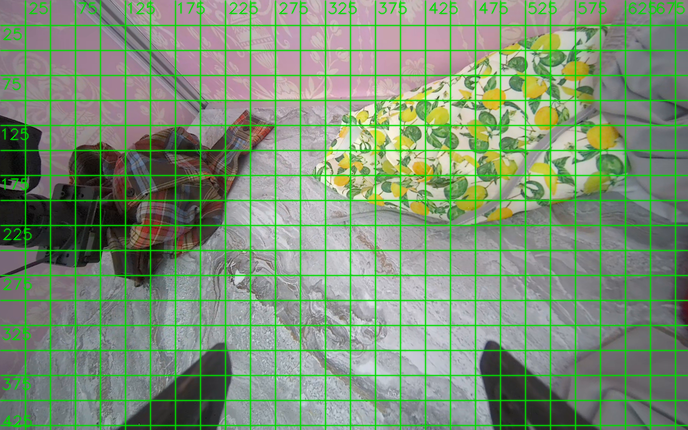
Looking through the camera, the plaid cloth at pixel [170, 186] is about forty centimetres away.
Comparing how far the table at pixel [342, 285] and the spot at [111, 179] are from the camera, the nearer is the table at pixel [342, 285].
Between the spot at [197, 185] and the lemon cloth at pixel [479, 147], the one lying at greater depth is the spot at [197, 185].
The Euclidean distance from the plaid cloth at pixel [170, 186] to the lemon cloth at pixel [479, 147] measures forty-three centimetres.
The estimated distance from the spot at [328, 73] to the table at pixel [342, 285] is thirty-five centimetres.
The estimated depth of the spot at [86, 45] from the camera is fifty-two centimetres.
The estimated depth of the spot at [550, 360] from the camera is twenty centimetres.
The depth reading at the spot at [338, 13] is thirty-five centimetres.
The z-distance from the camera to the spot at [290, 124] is forty-eight centimetres.
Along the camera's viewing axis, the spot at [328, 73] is forty-five centimetres out.
